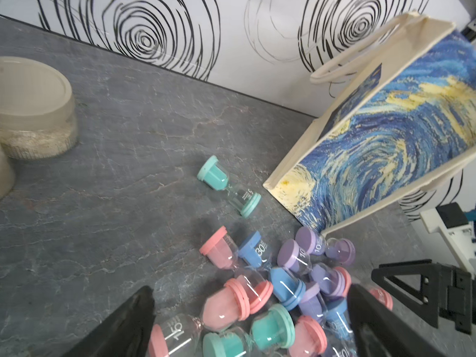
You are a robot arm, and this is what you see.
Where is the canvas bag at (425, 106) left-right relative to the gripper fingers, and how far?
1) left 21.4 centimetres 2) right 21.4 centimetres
2) right 21.4 centimetres
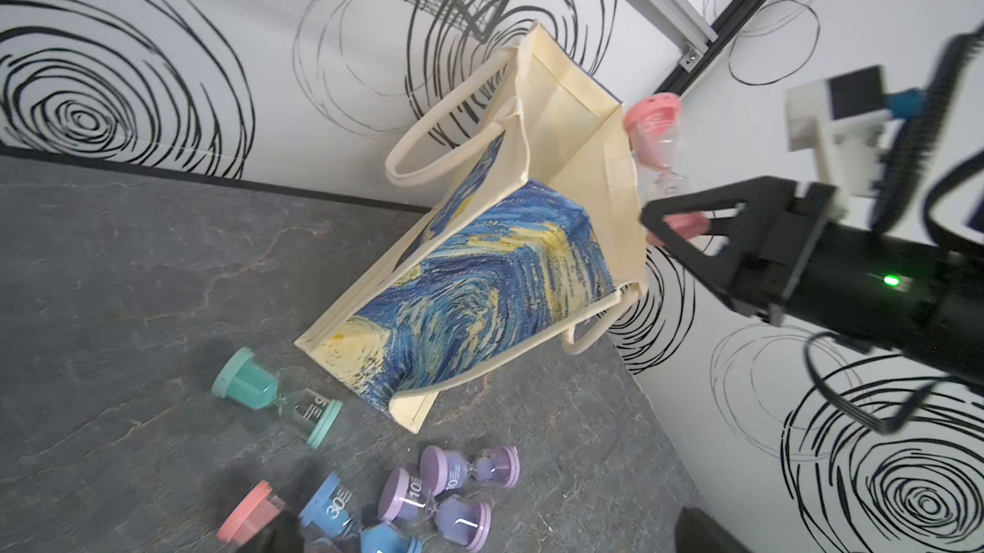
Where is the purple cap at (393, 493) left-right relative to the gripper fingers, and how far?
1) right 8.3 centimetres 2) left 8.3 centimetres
2) left 8.3 centimetres
